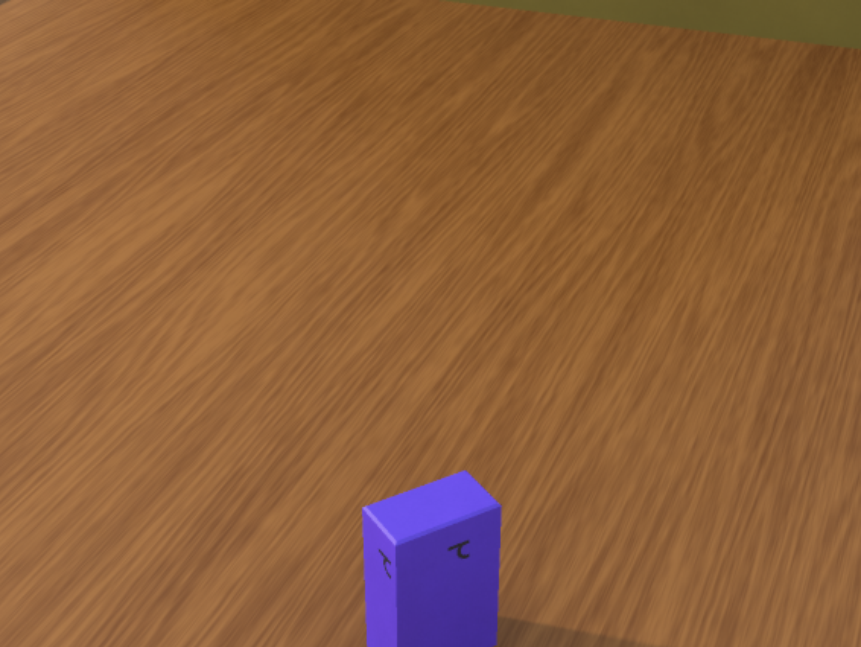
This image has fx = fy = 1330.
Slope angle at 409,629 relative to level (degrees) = 90 degrees
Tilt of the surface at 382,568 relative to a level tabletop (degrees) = 90 degrees
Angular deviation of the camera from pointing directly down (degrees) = 59 degrees
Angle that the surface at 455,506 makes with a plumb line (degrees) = 90 degrees
